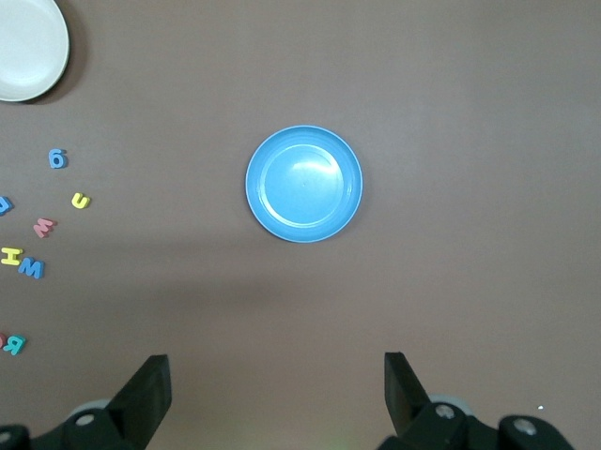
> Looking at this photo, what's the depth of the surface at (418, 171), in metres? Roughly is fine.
0.63 m.
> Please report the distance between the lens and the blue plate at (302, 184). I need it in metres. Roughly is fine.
0.63 m.
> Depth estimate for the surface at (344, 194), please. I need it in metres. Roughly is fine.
0.63 m.
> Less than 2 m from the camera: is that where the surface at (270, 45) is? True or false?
True.
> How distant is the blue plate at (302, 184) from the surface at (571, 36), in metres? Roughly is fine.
0.51 m.
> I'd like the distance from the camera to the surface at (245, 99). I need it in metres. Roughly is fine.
0.62 m.
